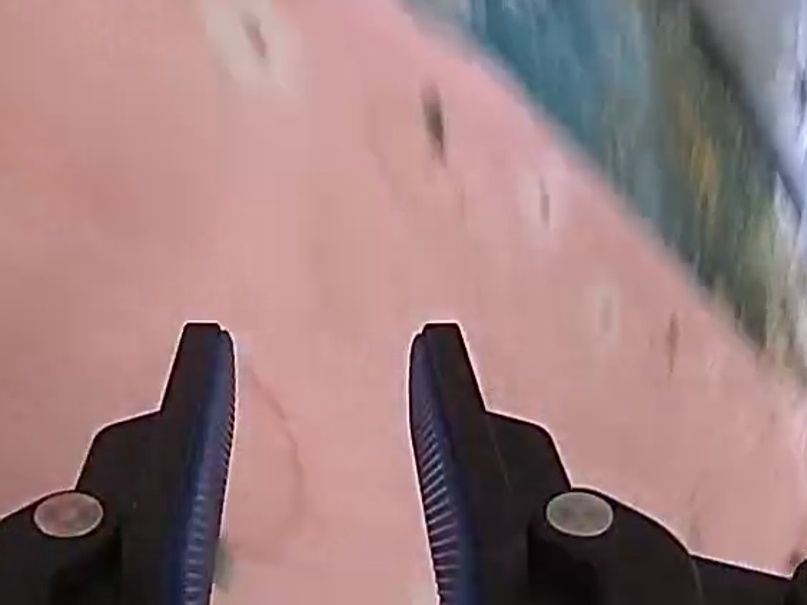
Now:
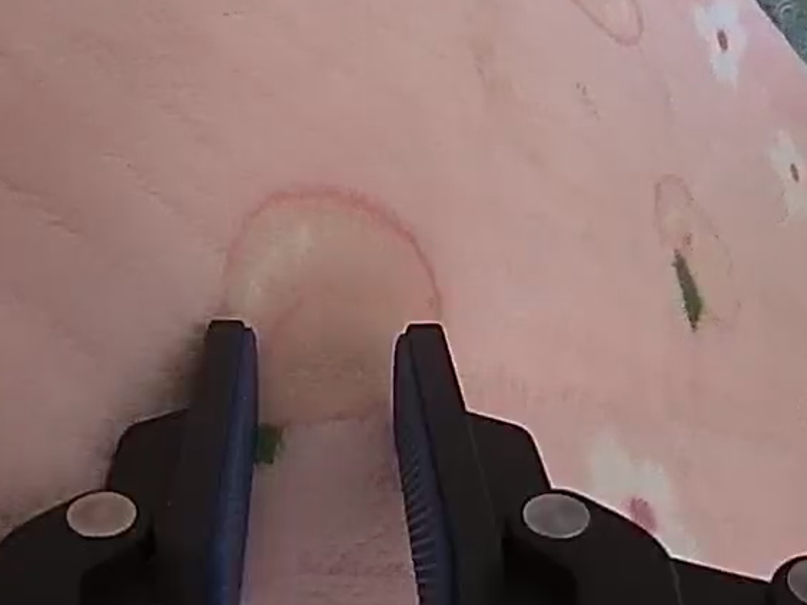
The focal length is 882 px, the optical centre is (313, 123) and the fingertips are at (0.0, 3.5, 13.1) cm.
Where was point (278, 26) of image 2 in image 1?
[139, 247]
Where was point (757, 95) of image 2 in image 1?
[576, 244]
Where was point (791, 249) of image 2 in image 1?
[599, 383]
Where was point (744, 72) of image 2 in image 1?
[564, 225]
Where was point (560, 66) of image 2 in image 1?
[382, 247]
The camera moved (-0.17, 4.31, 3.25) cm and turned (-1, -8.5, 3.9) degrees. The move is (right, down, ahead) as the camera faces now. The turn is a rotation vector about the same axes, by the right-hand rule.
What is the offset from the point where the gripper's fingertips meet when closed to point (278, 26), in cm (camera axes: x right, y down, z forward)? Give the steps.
In image 1: (139, 247)
Lens distortion: small
Corrected for the turn = (139, 247) rotated by (1, 8.5, -3.9) degrees = (280, 236)
Parallax in y = 236 - 26 = 210 px
Pixels from centre = 236 - 123 = 113 px
Depth = (focal length * move down - pixels from centre * move ahead) / parallax = (882 * 4.31 - 113 * 3.25) / 210 = (3801.42 - 367.25) / 210 = 3434.17 / 210 = 16.4 cm
Right of the camera = (x - centre x) * depth / focal length = (278 - 313) * 16.4 / 882 = -0.7 cm
Down from the camera = (y - centre y) * depth / focal length = (26 - 123) * 16.4 / 882 = -1.8 cm
Offset = (right, down, depth) - fingertips = (-0.7, -1.8, 16.4) - (0.0, 3.5, 13.1) = (-0.7, -5.3, 3.3) cm
Between the fingers? no
